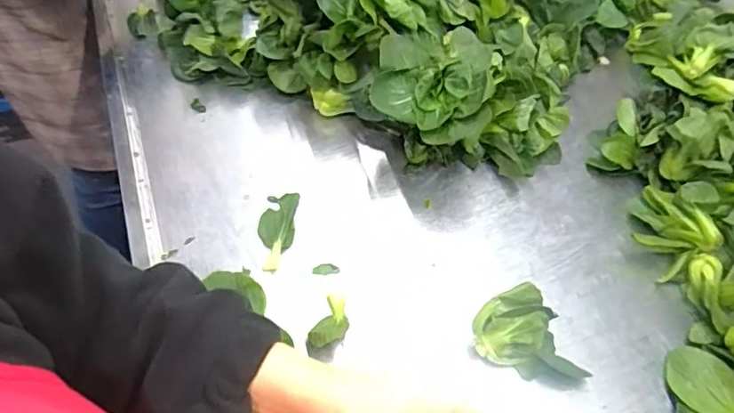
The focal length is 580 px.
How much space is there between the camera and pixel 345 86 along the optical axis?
0.687 m

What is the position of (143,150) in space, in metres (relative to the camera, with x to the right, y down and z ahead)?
(-0.268, -0.067, 0.691)

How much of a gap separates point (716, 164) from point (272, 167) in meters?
0.495

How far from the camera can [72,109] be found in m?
0.890

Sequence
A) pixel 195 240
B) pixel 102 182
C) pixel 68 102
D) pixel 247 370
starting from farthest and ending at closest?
pixel 102 182, pixel 68 102, pixel 195 240, pixel 247 370

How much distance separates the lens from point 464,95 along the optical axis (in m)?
0.619

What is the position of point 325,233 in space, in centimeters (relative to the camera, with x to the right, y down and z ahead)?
(-4.6, 3.0, 64.0)

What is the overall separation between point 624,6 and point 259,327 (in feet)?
2.270

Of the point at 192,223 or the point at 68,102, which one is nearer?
the point at 192,223

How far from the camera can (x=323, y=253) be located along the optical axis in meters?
0.625

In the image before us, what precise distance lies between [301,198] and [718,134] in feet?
1.518

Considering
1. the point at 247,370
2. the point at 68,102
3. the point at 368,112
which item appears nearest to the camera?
the point at 247,370

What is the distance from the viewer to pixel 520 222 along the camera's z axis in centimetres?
66.6

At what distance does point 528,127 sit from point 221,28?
1.298ft

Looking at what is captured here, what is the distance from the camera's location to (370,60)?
0.684 m

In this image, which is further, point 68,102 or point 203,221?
point 68,102

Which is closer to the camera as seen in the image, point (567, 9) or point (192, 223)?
point (192, 223)

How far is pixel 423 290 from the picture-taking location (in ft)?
2.018

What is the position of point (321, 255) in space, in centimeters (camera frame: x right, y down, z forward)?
(-5.0, 5.2, 62.4)

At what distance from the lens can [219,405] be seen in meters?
0.340

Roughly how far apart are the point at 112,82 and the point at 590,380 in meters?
0.643

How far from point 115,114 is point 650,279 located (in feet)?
2.091

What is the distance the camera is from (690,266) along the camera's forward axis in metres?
0.616
